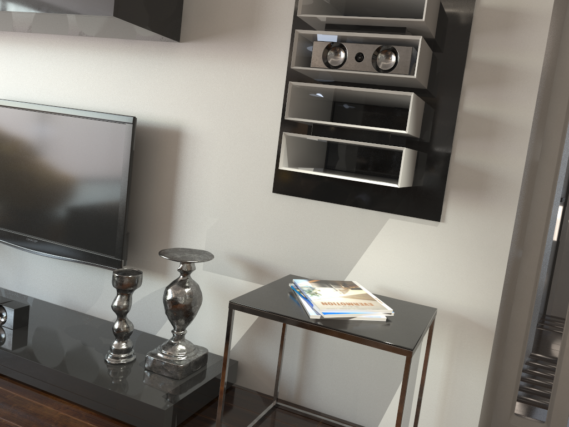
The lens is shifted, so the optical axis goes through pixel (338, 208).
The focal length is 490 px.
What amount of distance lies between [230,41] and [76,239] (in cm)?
115

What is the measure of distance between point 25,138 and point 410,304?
1.96 meters

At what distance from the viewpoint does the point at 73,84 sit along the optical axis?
7.81 ft

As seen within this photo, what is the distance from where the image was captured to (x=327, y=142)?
218cm

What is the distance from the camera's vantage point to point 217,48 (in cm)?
209

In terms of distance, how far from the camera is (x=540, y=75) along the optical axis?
1674mm

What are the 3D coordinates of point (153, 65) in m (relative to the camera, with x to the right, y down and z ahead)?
(-0.84, -0.65, 2.21)

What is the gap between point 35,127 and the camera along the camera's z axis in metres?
2.30

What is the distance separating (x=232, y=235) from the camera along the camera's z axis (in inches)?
83.8

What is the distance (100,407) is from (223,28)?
1574 mm

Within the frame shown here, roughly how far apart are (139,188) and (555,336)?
1939mm

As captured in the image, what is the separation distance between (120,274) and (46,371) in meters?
0.45

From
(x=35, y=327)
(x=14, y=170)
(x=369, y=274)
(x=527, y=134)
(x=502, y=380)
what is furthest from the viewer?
(x=14, y=170)

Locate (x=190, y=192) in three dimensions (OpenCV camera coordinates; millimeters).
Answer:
(-662, -74, 2188)

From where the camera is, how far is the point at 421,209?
1.83m

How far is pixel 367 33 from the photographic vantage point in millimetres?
1639

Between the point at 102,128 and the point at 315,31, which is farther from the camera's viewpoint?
the point at 102,128

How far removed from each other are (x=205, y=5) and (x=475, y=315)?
1688mm

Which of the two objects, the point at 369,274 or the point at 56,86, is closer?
the point at 369,274

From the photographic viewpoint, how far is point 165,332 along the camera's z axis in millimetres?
2286

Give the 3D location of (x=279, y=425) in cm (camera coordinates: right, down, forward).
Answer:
(-23, 84, 190)

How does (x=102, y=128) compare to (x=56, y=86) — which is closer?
(x=102, y=128)

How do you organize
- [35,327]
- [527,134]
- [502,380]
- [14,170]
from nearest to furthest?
[527,134], [502,380], [35,327], [14,170]
